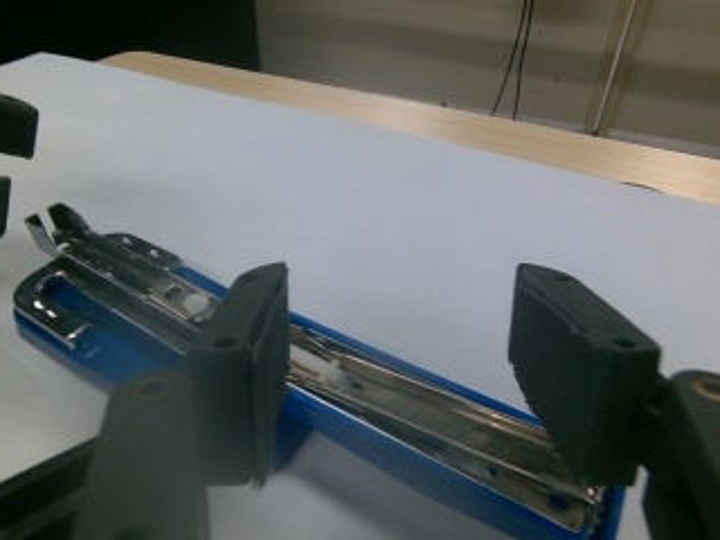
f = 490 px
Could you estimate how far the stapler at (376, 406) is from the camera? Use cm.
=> About 12.4 centimetres.
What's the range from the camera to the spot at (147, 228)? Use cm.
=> 24.5 centimetres, roughly.
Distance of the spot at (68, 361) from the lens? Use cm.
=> Depth: 17.3 centimetres.
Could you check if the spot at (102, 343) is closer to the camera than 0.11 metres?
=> no
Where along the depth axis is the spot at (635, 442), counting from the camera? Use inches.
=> 2.7 inches, roughly.
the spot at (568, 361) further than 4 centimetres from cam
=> yes
